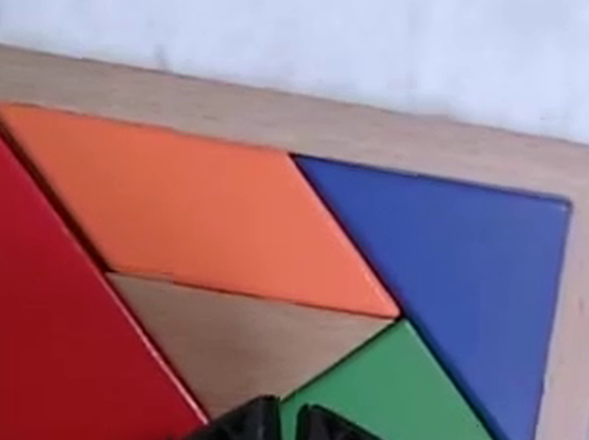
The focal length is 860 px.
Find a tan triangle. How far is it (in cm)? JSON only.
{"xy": [248, 343], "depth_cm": 14.3}
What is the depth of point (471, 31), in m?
0.153
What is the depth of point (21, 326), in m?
0.143
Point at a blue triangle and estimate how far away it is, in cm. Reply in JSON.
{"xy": [471, 286], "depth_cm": 14.4}
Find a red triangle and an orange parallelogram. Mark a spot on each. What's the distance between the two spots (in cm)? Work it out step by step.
Red triangle: at (29, 391), depth ≈ 14.4 cm
Orange parallelogram: at (191, 210), depth ≈ 14.4 cm
Offset in the image plane ≈ 4.0 cm
Depth offset = 14.4 - 14.4 = 0.0 cm
Total distance = √(offset in the image plane² + depth offset²) = √(4.0² + 0.0²) = 4.0 cm
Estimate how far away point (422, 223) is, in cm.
14.4
